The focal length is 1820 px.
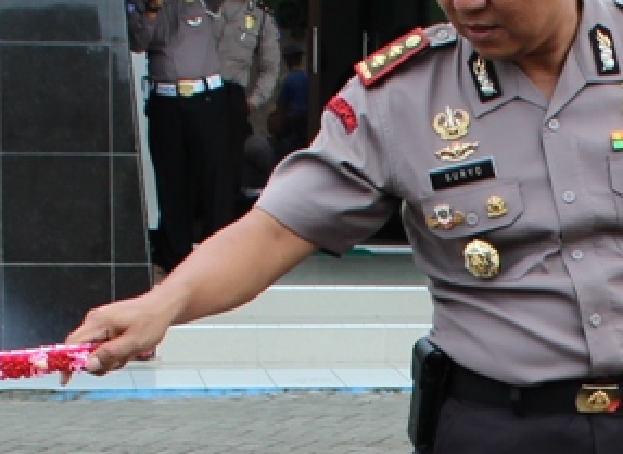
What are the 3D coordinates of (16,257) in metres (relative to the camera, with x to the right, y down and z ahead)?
(-1.65, 0.17, 10.10)

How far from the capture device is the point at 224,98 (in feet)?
37.6

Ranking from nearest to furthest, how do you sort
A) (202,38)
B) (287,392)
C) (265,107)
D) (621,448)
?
(621,448)
(287,392)
(202,38)
(265,107)

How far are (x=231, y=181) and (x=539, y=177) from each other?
28.7 ft

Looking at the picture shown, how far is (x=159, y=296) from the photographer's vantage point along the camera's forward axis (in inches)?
107

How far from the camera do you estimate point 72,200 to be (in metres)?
10.1

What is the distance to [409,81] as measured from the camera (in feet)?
9.81

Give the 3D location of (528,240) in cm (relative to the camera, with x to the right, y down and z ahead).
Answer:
(34, 2, 290)

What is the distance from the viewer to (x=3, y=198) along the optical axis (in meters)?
10.1

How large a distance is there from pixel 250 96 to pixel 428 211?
9123 mm

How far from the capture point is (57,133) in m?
10.1

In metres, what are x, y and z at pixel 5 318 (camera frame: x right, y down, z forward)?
(-1.71, 0.51, 10.10)

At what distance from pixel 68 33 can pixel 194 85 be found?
139cm

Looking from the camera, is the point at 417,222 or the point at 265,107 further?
the point at 265,107

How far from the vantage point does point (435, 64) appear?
300 cm

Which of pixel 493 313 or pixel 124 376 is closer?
pixel 493 313

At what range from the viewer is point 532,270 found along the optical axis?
2.90 meters

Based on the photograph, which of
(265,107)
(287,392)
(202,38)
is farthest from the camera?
(265,107)

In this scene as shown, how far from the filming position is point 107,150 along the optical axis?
10.1m

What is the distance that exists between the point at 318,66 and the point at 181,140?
2478mm

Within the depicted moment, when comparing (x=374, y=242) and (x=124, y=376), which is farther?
(x=374, y=242)

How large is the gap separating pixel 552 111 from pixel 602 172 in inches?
4.9

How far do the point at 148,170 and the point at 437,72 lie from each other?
10027mm
